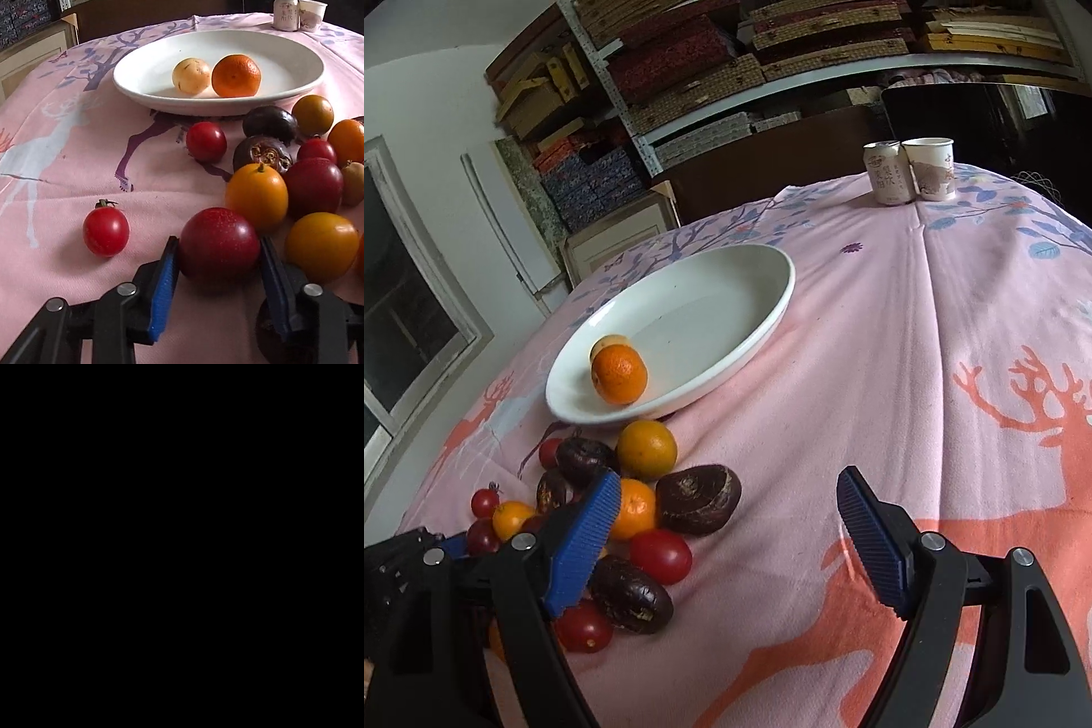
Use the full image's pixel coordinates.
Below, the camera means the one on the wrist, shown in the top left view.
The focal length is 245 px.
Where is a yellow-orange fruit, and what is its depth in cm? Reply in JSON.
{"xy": [256, 192], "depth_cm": 12.0}
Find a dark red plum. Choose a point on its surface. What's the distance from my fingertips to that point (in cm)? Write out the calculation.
Where the fingertips would meet: pixel (218, 247), depth ≈ 13.1 cm
Dark red plum: pixel (219, 246), depth ≈ 9.8 cm
Ahead = object depth - fingertip depth = 9.8 - 13.1 = -3.3 cm
Right of the fingertips ≈ 0.0 cm
Down from the fingertips ≈ -0.9 cm
Total distance = √(ahead² + right² + down²) = √((-3.3)² + 0.0² + (-0.9)²) = 3.4 cm
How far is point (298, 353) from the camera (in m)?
0.077
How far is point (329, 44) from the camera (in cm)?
42.0
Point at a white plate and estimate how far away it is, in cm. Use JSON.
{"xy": [294, 77], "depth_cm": 27.5}
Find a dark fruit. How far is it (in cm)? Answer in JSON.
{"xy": [268, 339], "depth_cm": 8.6}
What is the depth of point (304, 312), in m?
0.068
